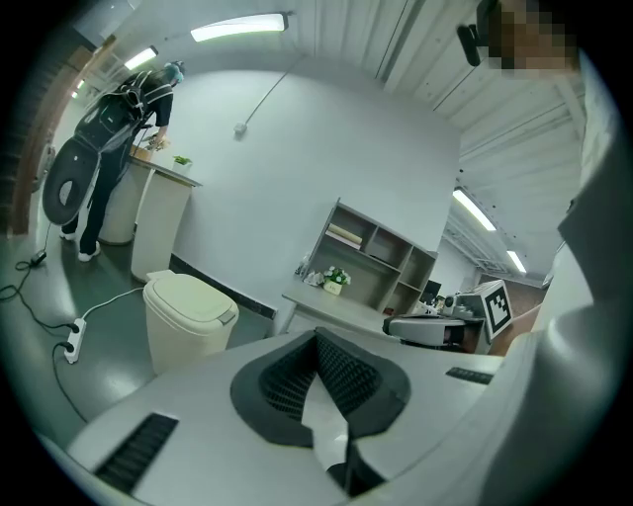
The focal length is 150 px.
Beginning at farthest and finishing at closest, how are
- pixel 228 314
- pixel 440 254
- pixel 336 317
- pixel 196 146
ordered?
pixel 440 254 → pixel 196 146 → pixel 336 317 → pixel 228 314

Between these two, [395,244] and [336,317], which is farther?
[395,244]

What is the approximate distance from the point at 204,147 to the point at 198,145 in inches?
3.69

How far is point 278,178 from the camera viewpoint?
3.493 ft

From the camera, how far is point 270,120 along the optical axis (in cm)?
101.4

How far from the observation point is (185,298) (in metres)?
0.340

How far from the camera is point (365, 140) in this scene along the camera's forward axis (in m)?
1.059

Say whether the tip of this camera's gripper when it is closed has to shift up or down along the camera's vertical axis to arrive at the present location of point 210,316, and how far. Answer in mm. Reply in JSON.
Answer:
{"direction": "down", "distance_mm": 122}

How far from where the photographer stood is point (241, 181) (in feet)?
3.466

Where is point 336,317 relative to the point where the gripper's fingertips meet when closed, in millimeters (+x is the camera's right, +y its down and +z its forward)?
(81, 252, 551)

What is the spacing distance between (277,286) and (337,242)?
578 millimetres

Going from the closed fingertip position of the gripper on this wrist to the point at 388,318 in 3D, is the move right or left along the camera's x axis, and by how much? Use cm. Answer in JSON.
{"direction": "right", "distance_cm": 9.8}

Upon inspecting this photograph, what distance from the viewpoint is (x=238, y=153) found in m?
1.033

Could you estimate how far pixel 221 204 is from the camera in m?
1.067

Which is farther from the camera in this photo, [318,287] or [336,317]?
[318,287]

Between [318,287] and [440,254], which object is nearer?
[318,287]

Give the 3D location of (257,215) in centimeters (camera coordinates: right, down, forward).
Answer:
(-46.2, -28.5, 108.5)

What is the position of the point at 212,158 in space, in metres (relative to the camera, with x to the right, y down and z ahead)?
(-0.934, -0.837, 1.026)

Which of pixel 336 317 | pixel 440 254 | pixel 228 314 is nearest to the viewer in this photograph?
pixel 228 314

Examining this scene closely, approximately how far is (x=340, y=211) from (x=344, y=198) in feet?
0.418

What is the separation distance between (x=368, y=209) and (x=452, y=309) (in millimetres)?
1044

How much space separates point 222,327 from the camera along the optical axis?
0.348 meters

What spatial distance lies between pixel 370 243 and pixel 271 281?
79.6 cm

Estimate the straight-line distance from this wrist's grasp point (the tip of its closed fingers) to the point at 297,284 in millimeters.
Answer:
818

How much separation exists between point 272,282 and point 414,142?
1811 millimetres

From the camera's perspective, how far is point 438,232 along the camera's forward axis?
3.782 ft

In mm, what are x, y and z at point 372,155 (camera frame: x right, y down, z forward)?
(456, -812, 1072)
